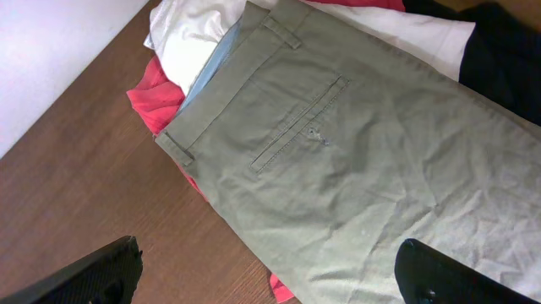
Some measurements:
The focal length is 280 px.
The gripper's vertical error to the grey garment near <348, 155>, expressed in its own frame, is 4.4 cm down.
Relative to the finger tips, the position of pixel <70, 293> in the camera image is lower.
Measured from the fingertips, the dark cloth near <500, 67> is 31.3 cm away.
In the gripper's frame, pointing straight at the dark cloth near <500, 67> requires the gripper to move up.
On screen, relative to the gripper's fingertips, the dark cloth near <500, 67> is higher.
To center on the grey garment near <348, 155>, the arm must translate right.
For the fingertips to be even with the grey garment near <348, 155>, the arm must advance 16.9 cm.
